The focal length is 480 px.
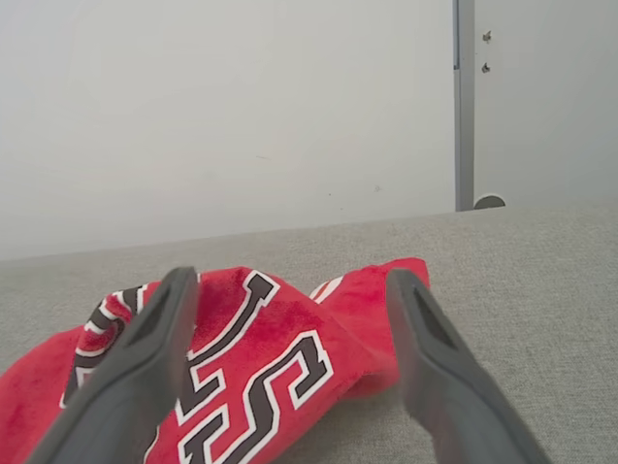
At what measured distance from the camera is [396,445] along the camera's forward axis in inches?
9.25

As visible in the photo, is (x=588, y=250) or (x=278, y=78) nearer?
(x=588, y=250)

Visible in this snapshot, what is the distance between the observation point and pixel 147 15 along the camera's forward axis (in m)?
0.524

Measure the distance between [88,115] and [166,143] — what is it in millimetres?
104

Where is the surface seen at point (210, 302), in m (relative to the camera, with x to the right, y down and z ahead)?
(-0.041, 0.029, 0.201)

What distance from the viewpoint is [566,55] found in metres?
0.570

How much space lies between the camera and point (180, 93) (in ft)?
1.849

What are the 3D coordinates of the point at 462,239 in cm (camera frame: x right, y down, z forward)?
(11.9, 0.5, 38.0)

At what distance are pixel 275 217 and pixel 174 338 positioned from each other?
54.3 centimetres

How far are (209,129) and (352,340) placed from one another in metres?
0.448

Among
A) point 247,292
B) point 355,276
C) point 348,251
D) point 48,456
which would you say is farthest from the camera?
point 348,251

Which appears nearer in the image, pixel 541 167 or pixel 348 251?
pixel 348 251

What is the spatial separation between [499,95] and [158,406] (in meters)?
0.609

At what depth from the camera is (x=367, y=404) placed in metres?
0.256

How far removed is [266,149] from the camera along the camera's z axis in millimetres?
590

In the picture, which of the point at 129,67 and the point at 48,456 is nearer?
the point at 48,456

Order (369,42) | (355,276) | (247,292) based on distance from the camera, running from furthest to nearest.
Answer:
(369,42)
(355,276)
(247,292)

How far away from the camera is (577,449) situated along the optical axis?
0.719ft

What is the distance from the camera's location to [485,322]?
294 millimetres

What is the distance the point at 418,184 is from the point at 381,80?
0.457 ft

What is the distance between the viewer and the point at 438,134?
571 millimetres

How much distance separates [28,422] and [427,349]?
0.181 meters

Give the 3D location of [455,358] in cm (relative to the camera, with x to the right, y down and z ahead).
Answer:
(2.4, 2.1, 8.2)
